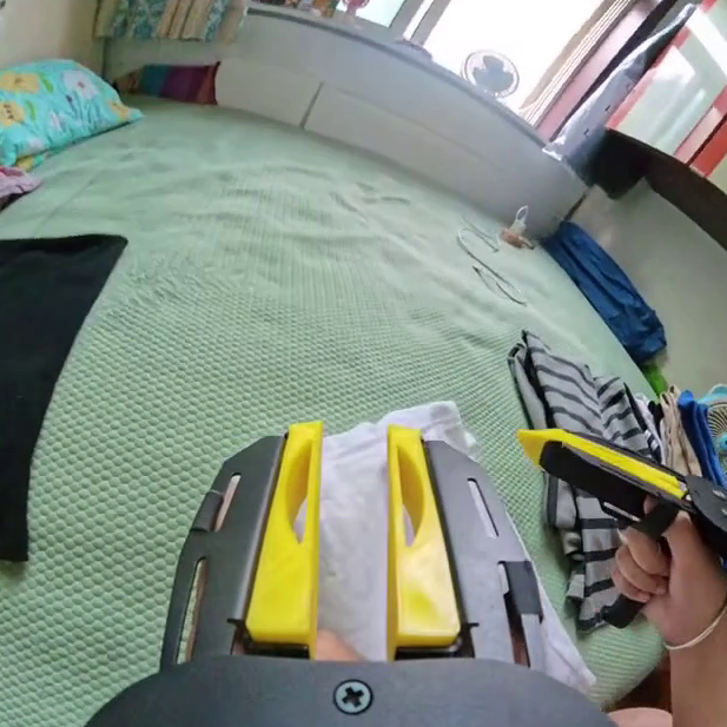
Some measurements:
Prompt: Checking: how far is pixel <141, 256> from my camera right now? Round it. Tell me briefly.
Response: Roughly 0.34 m from the viewpoint.

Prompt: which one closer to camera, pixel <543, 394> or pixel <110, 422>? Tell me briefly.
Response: Looks like pixel <110, 422>.

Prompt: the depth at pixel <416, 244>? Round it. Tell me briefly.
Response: Around 0.71 m.

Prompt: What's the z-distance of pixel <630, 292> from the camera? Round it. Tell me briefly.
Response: Roughly 1.19 m.

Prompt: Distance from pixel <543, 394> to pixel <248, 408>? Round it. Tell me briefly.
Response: Close to 0.39 m.

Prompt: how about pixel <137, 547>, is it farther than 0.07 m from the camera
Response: yes

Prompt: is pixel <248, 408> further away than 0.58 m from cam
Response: no

